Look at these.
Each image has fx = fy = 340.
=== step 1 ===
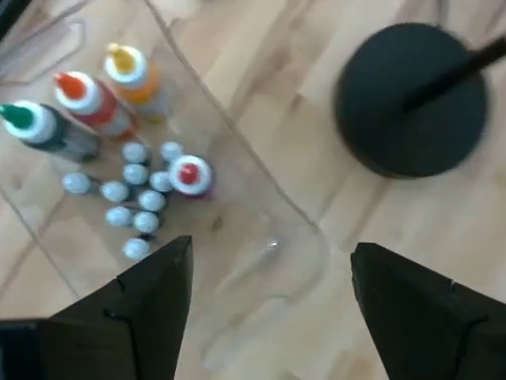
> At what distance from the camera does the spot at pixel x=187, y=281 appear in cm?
approx. 9.6 cm
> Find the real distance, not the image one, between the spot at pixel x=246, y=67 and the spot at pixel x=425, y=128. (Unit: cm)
approx. 18.5 cm
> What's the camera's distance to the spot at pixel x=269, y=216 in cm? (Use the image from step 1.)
approx. 34.0 cm
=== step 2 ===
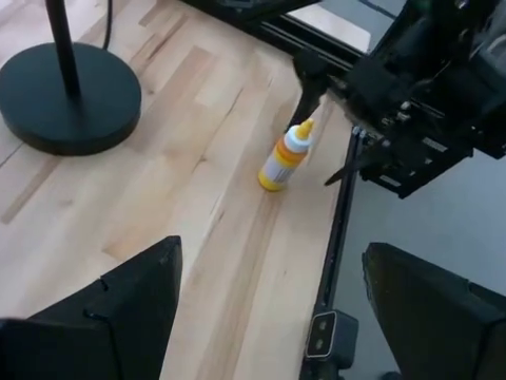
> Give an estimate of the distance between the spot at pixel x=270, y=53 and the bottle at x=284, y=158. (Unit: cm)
approx. 26.5 cm
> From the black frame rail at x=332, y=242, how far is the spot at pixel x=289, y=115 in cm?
approx. 19.9 cm
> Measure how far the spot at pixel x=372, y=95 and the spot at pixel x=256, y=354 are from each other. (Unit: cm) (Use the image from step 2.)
approx. 27.4 cm
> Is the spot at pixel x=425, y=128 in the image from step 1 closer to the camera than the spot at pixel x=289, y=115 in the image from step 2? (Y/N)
Y
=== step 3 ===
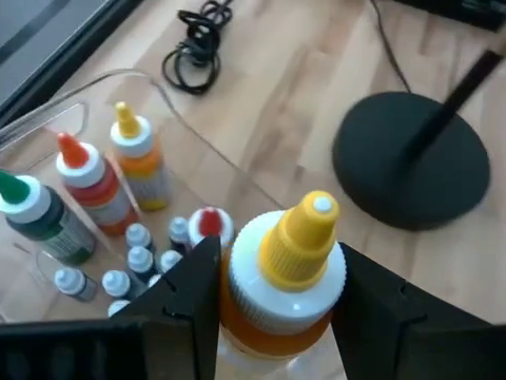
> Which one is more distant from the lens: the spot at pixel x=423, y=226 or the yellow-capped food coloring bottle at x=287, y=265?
the spot at pixel x=423, y=226
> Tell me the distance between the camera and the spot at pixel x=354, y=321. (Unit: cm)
approx. 8.0 cm
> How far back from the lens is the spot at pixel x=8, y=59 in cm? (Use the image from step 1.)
approx. 33.0 cm
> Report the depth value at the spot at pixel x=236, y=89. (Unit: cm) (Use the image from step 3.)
approx. 39.0 cm
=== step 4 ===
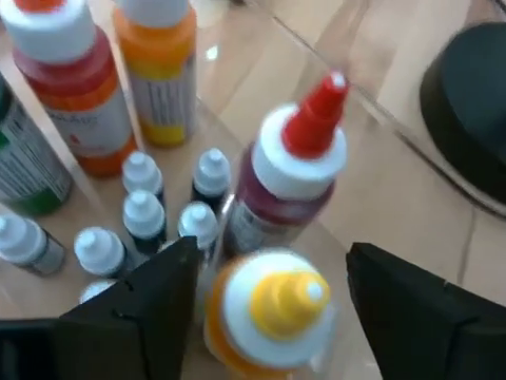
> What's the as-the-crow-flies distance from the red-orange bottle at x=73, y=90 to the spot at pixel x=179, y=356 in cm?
approx. 10.4 cm
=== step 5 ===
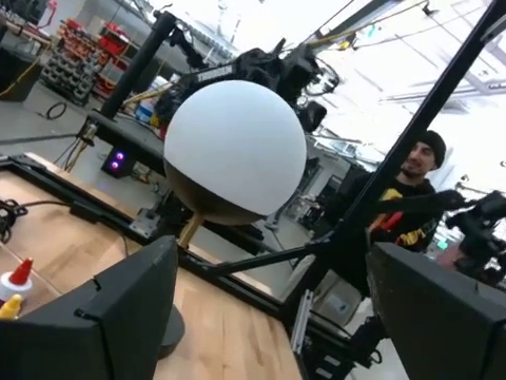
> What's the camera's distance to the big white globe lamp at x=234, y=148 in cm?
approx. 47.0 cm
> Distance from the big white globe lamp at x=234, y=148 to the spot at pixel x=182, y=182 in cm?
approx. 8.6 cm
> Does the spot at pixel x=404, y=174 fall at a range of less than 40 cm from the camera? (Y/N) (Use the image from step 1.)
Y
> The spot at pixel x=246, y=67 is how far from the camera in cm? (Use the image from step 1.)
approx. 34.7 cm
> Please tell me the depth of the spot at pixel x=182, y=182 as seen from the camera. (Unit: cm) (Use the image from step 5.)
approx. 47.5 cm
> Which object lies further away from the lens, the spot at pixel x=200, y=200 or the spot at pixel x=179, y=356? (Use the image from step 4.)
the spot at pixel x=200, y=200
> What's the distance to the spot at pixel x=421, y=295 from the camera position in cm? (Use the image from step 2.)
approx. 7.8 cm
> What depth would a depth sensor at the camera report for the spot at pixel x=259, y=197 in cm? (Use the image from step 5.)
approx. 47.5 cm
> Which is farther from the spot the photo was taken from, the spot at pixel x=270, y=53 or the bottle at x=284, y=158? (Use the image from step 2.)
the spot at pixel x=270, y=53
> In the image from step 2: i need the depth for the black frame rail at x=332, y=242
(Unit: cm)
approx. 42.3 cm
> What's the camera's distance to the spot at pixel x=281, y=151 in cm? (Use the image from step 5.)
approx. 48.6 cm
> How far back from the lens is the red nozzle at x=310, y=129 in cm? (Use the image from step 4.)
approx. 9.1 cm
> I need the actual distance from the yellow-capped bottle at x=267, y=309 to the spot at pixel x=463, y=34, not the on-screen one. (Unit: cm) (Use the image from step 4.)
approx. 27.0 cm
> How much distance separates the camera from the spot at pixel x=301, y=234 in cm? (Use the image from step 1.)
approx. 34.1 cm
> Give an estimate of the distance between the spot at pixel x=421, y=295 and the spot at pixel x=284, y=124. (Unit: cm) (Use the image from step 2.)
approx. 43.2 cm
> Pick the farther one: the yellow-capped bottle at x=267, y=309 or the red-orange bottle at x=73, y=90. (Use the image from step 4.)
the red-orange bottle
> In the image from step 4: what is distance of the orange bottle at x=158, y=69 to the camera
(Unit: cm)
approx. 14.8 cm
